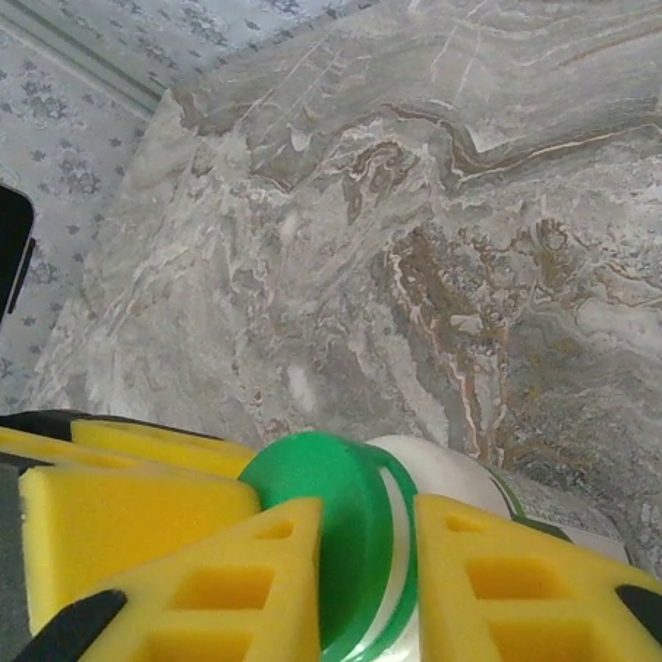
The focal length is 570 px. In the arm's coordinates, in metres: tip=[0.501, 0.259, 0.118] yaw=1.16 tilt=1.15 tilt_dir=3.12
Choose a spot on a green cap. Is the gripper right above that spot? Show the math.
Green cap: pixel (327, 494)
Going straight down, the gripper lands at: (371, 527)
Gap right in the image ≈ -0.005 m
Gap up in the image ≈ 0.006 m
Image right, in the arm's axes = (cos(yaw), sin(yaw)) = (cos(1.16), sin(1.16)) = (0.399, 0.917)
Image up, in the arm's axes = (-sin(yaw), cos(yaw)) = (-0.917, 0.399)
Move = gap right × image right + gap up × image up = -0.005 × (0.399, 0.917) + 0.006 × (-0.917, 0.399) = (-0.007, -0.002) m
Goal = tip + move = (0.501, 0.259) + (-0.007, -0.002) = (0.494, 0.257) m
Length of the move = √((-0.007)² + (-0.002)²) = 0.007 m
Lined up (within 0.02 m)? 0.007 < 0.02, so yes
